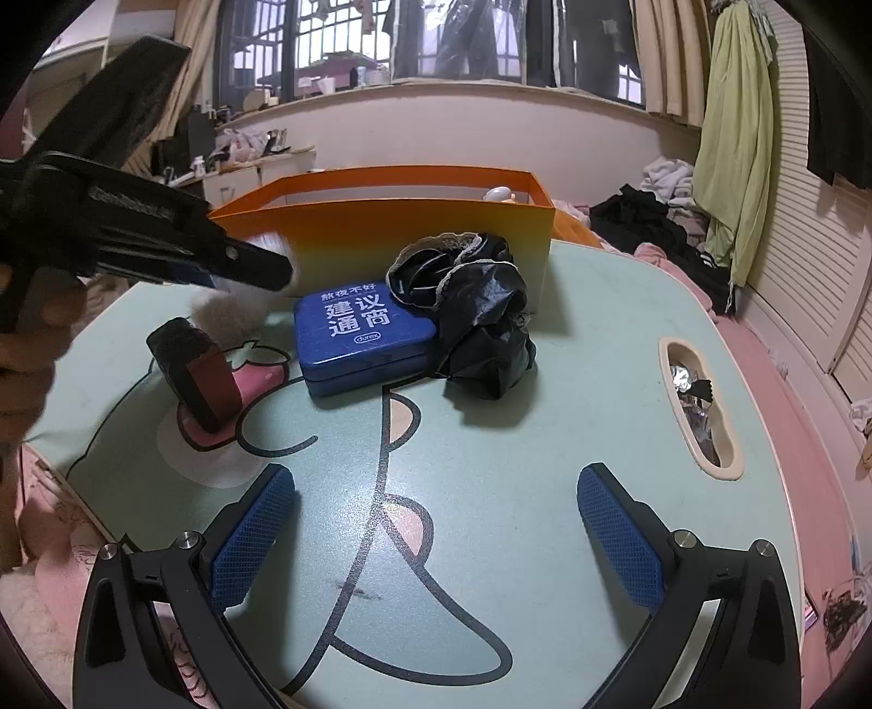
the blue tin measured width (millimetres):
64
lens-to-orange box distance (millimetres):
173
